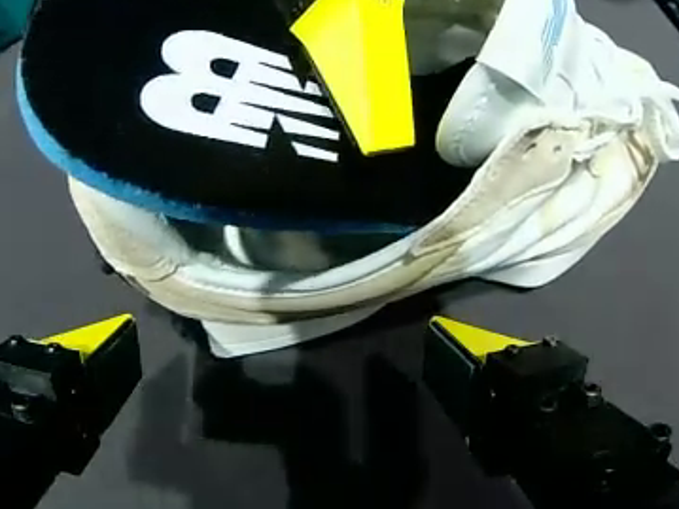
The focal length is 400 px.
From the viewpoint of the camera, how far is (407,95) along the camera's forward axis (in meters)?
0.084

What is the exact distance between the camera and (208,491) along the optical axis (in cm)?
16.3

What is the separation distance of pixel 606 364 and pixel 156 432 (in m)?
0.234

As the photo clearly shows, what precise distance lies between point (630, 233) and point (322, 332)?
18.9 cm

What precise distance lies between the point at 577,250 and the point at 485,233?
9.6 centimetres

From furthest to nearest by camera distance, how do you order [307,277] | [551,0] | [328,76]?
[307,277], [328,76], [551,0]

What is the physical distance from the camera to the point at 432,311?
0.617 feet

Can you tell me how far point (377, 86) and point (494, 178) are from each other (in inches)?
1.40

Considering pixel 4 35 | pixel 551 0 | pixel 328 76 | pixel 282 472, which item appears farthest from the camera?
pixel 4 35

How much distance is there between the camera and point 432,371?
12.0 centimetres

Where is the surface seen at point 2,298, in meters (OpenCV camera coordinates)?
(-0.201, 0.038, 0.180)

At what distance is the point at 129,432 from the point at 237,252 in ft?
0.446

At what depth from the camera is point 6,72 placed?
22.1 cm

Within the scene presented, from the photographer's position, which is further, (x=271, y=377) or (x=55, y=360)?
(x=271, y=377)

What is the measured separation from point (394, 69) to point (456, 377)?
78mm

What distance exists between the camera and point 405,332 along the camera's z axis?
18.6cm

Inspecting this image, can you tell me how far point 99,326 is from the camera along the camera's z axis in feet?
0.308

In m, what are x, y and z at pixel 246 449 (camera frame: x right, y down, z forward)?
(-0.041, 0.094, 0.170)

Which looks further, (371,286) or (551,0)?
(371,286)

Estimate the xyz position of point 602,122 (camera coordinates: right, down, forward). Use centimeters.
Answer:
(8.1, -3.5, 9.7)

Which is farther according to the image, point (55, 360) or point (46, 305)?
point (46, 305)

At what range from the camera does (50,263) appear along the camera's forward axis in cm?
18.7

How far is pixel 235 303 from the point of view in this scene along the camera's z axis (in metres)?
0.106
